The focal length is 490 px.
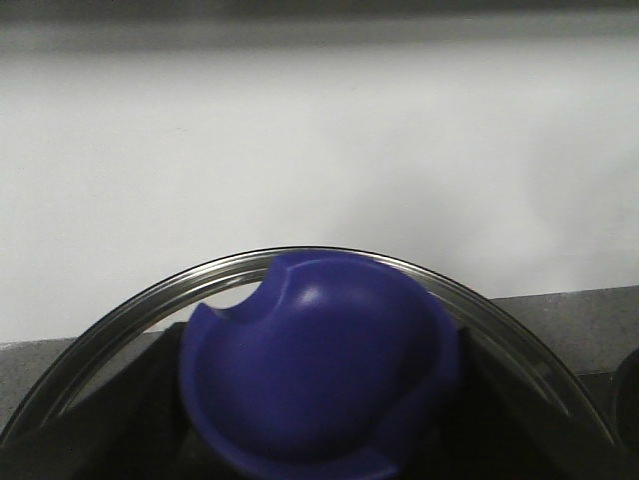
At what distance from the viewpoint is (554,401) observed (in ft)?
0.484

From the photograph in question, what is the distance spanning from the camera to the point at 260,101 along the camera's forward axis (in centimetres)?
35.6

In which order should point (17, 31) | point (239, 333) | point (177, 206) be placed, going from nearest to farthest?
point (239, 333), point (17, 31), point (177, 206)

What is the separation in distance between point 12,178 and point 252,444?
353 millimetres

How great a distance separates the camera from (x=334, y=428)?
102 mm

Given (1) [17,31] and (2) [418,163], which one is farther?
(2) [418,163]

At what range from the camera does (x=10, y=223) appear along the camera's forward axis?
38.8 centimetres

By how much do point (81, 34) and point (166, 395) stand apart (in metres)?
0.298

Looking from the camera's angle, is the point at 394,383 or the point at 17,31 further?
the point at 17,31

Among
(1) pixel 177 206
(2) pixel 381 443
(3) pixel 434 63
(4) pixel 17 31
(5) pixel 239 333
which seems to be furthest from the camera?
(1) pixel 177 206

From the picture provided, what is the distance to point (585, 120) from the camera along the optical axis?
0.400 meters

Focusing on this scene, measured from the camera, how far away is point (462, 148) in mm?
400

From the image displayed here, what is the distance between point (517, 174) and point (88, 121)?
1.116 ft

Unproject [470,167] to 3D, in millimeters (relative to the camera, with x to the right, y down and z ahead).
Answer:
(126, -44, 412)

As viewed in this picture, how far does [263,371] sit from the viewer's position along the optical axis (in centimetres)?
10.7

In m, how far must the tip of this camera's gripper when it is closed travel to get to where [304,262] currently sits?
0.024

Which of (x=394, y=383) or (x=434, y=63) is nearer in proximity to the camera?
(x=394, y=383)

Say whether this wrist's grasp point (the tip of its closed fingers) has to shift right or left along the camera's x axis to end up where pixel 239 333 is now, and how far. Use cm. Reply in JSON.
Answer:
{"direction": "left", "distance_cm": 1.8}

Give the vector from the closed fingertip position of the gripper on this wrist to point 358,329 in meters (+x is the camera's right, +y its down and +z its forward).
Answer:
(0.010, -0.007, 0.001)

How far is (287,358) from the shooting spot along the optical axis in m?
0.111

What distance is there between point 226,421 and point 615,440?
112mm

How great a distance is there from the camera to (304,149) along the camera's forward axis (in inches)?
15.08

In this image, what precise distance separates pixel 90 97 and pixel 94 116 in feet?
0.045

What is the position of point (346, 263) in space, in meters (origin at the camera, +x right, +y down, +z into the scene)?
(0.007, 0.011, 0.125)

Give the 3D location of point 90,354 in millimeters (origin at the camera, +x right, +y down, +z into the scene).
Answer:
(-74, 43, 160)

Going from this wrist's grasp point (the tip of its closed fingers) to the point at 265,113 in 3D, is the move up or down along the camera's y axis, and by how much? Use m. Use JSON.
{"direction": "up", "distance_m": 0.111}
